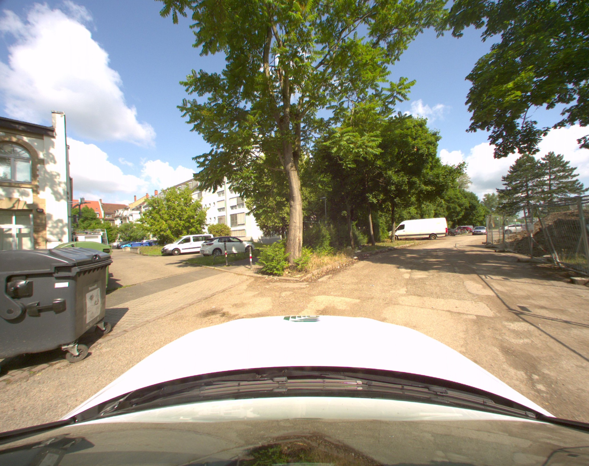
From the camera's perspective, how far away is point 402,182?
1574 centimetres

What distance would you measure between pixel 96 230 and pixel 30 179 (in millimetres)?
68324

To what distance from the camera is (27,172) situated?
40.2 feet

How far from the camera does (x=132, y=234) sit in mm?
64013

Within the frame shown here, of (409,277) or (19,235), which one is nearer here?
(409,277)

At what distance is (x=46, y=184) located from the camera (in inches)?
490

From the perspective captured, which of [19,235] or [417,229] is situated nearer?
[19,235]

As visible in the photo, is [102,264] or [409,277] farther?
[409,277]

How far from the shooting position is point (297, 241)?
320 inches

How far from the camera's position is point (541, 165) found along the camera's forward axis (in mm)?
48632

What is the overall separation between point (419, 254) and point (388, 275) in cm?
643

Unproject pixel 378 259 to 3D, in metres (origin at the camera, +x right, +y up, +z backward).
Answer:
(3.94, -1.37, -10.81)

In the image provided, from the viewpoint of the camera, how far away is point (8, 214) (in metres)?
11.6

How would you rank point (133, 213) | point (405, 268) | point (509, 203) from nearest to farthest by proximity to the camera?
point (405, 268) < point (509, 203) < point (133, 213)

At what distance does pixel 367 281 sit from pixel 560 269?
5.77 meters

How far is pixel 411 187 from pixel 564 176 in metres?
53.3

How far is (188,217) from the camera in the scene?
28091 millimetres

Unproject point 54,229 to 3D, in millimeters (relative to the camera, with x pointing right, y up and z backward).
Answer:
(-13906, 133, -12539)

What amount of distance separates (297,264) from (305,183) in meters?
4.25

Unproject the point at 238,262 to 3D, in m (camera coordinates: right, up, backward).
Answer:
(-3.20, -1.61, -11.63)

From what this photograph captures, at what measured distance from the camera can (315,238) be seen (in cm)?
1094

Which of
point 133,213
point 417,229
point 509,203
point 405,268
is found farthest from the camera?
point 133,213

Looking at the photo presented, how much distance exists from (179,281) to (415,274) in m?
7.80
